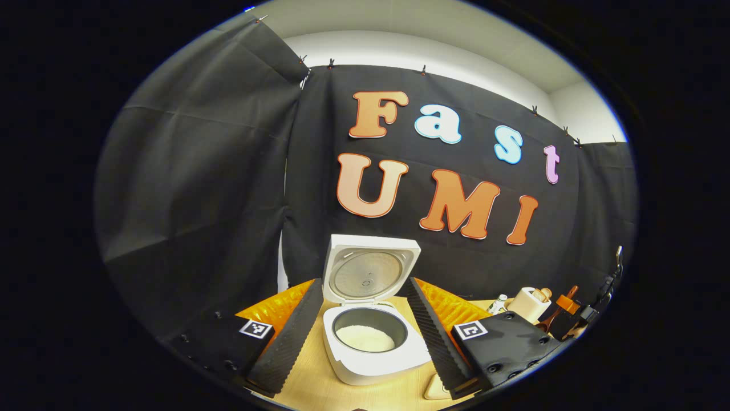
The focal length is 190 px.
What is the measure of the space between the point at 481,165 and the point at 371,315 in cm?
81.7

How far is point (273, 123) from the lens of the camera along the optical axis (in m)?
0.66

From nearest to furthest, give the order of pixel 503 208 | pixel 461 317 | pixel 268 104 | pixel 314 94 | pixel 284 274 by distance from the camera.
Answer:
pixel 461 317
pixel 268 104
pixel 503 208
pixel 314 94
pixel 284 274

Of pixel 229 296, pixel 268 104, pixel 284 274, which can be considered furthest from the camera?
pixel 284 274

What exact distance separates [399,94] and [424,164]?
42.8cm

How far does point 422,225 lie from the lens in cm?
77.3

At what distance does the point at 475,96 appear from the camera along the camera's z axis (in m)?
0.65

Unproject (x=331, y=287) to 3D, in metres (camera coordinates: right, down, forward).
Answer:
(-0.092, 0.233, 0.425)

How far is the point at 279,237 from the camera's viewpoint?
34.95 inches

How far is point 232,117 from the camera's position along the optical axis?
1.377ft

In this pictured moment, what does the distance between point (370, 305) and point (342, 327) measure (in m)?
0.12

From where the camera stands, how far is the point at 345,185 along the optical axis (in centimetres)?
82.1

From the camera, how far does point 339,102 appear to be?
777 mm

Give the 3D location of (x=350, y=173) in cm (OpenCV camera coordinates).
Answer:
(-7.3, -17.9, 81.1)

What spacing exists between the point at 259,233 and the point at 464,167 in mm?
984

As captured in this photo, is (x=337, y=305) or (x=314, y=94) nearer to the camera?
(x=337, y=305)

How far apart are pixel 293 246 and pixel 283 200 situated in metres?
0.28

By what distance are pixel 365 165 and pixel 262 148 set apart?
0.46 meters

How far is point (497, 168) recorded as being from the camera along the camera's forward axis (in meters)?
0.68

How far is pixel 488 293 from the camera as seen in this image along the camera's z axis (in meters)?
0.76

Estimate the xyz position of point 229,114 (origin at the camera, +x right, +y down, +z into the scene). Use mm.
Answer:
(-462, -358, 400)

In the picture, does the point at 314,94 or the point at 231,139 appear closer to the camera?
the point at 231,139
